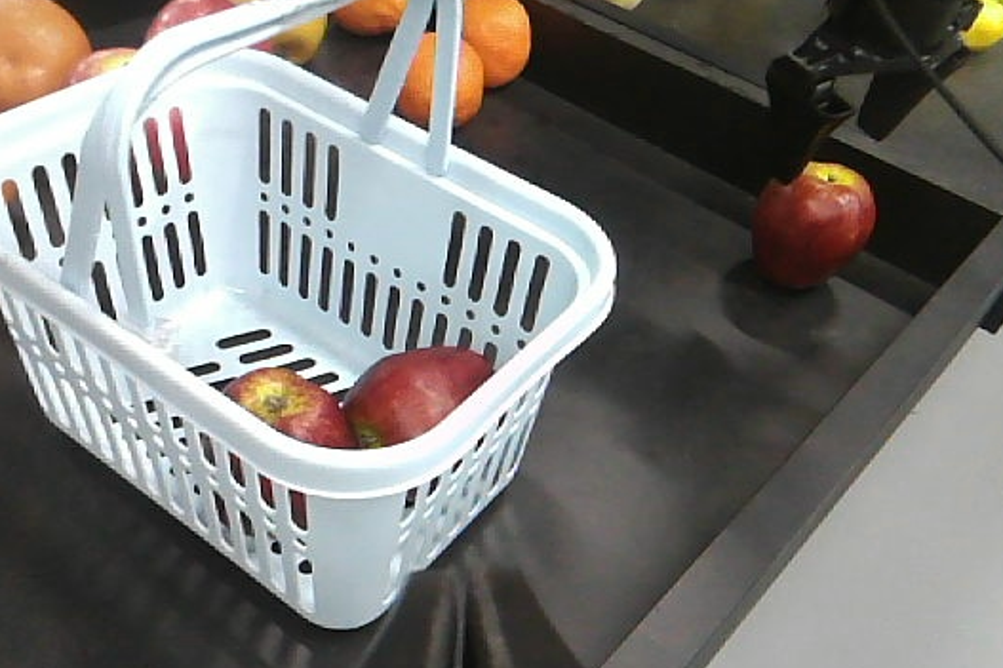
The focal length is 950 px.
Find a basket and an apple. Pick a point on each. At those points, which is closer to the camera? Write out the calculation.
Basket: at (202, 216), depth ≈ 54.2 cm
Apple: at (815, 221), depth ≈ 61.0 cm
Compare the depths: 54.2 < 61.0
Closer to the camera: basket
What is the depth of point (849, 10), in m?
0.514
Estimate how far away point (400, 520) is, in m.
0.379
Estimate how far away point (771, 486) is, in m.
0.442
